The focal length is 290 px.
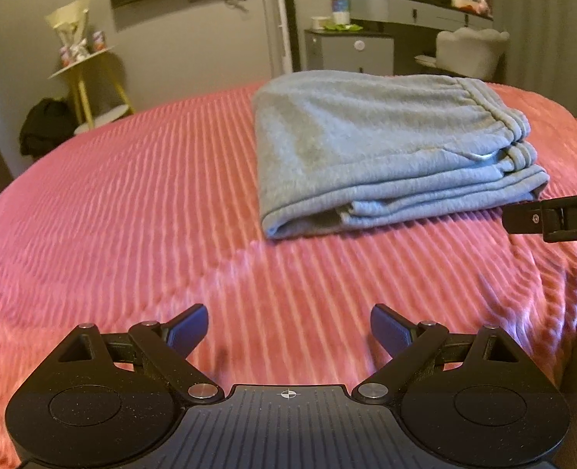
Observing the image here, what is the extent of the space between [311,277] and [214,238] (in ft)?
0.310

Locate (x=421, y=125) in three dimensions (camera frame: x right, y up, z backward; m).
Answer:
(0.149, 0.124, -0.285)

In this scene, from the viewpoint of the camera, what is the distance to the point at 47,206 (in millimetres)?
323

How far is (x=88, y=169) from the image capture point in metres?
0.384

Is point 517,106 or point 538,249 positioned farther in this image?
point 517,106

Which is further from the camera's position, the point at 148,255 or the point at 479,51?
the point at 479,51

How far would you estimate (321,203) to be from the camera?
0.732ft

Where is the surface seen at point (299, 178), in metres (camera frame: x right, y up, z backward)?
(0.010, 0.047, -0.241)

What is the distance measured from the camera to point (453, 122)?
10.88 inches

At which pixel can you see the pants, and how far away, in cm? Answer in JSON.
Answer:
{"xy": [379, 145], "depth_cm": 26.3}

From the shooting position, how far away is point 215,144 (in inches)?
14.82

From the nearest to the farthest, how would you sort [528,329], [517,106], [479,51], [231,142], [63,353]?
[63,353]
[528,329]
[231,142]
[517,106]
[479,51]

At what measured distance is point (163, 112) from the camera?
511mm

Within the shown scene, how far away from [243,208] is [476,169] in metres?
0.234

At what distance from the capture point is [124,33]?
1.274 meters

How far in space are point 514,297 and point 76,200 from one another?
1.686ft

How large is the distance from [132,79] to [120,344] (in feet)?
6.663

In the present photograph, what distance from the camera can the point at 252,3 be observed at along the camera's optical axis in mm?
1349
